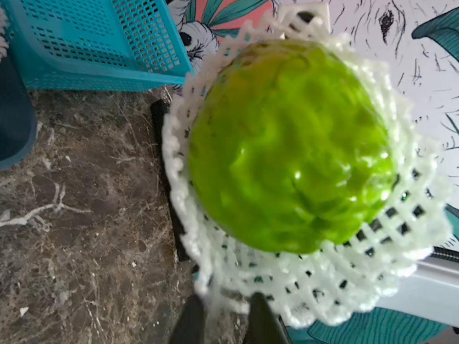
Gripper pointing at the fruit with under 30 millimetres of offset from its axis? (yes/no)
No
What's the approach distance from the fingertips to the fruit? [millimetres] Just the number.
12
